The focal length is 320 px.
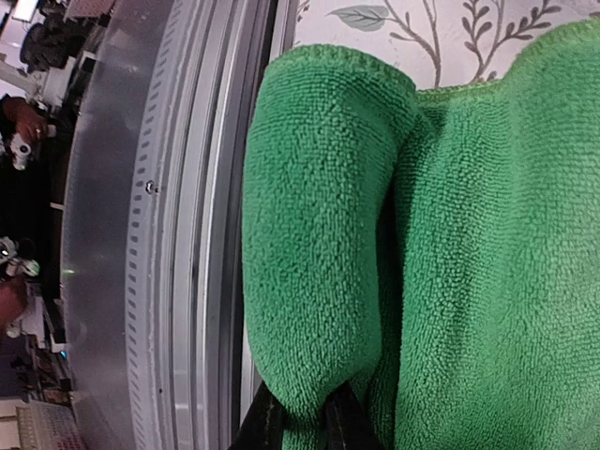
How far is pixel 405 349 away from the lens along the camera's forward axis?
8.2cm

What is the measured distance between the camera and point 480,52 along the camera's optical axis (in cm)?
9.2

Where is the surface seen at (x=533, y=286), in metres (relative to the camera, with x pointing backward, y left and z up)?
(-0.067, -0.060, -0.017)

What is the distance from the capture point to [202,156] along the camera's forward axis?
0.548 feet

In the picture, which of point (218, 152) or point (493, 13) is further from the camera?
point (218, 152)

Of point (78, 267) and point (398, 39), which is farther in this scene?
point (78, 267)

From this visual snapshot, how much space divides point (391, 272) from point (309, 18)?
0.413ft

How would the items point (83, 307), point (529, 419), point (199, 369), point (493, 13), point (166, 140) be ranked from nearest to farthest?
point (529, 419) → point (493, 13) → point (199, 369) → point (166, 140) → point (83, 307)

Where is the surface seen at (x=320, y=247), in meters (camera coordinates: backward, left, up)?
(-0.070, -0.004, -0.005)

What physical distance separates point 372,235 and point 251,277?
31 mm

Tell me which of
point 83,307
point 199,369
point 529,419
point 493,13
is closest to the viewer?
point 529,419

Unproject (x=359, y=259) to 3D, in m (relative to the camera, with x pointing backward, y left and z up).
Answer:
(-0.072, -0.013, -0.008)

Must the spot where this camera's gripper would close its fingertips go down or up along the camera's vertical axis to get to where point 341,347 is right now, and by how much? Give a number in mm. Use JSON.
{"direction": "up", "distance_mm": 24}

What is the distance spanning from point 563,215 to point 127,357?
0.265 meters

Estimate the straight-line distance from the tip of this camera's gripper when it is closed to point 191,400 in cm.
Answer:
10.8

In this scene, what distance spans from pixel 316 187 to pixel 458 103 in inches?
2.24

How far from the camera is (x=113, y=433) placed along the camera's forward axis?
0.746ft

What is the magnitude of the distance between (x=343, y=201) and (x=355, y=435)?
5.3 cm

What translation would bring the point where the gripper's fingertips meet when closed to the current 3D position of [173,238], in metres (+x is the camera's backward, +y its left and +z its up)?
(-0.083, 0.076, 0.043)

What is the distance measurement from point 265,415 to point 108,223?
22.8 centimetres

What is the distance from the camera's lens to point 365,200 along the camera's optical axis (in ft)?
0.244

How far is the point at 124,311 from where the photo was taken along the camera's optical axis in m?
0.207

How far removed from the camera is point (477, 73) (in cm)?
9.3

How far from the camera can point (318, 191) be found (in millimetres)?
71

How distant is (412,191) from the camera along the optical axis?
8.6 cm

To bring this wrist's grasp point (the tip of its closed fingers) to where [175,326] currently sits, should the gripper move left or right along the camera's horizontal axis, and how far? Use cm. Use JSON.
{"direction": "left", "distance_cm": 7.6}
